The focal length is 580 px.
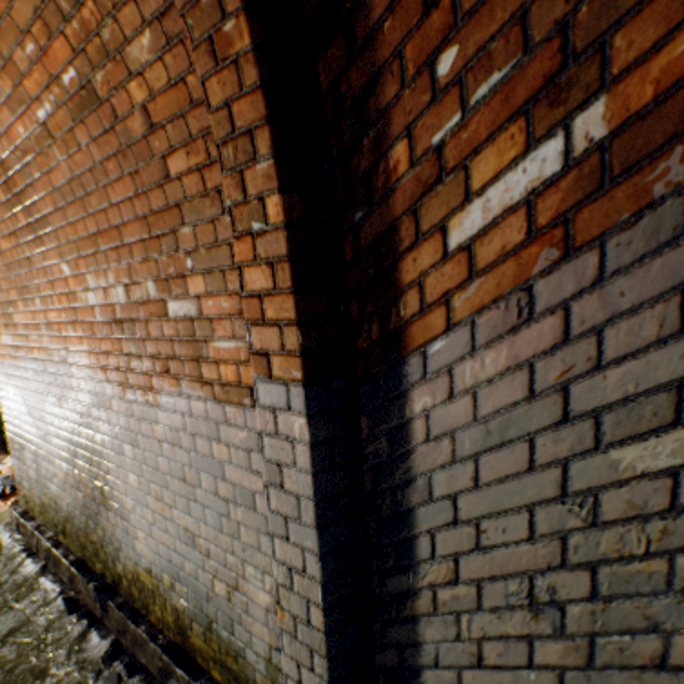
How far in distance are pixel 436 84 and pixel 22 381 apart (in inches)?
185

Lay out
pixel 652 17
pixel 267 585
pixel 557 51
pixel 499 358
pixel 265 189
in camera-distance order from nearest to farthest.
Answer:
pixel 652 17
pixel 557 51
pixel 499 358
pixel 265 189
pixel 267 585

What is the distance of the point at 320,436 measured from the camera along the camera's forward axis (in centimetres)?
175

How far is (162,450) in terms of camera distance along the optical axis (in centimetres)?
300

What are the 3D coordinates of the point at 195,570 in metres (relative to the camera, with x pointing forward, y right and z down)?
(2.91, -0.79, 1.23)

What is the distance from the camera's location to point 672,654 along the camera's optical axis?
1.24 m

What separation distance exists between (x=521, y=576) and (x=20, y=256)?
4.03 metres

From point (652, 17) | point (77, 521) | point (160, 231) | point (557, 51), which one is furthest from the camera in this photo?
point (77, 521)

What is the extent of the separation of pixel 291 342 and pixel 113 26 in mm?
1387

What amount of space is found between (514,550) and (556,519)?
161 millimetres

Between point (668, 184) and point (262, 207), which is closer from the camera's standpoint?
point (668, 184)

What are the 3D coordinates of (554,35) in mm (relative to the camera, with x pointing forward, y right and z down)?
(1310, 423, -606)

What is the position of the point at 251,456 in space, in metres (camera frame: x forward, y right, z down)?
(2.36, -0.38, 0.49)

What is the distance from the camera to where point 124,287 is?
2.99m

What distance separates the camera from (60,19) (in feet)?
7.73

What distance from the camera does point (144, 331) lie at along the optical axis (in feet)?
9.58

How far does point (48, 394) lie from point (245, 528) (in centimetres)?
275

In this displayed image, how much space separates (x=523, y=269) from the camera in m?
1.42

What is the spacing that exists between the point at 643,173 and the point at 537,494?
2.43 feet

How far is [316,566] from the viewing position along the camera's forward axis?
1.77 m

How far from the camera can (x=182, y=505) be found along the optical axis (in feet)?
9.58

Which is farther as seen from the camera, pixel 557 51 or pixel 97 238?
pixel 97 238

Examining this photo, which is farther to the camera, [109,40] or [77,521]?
[77,521]
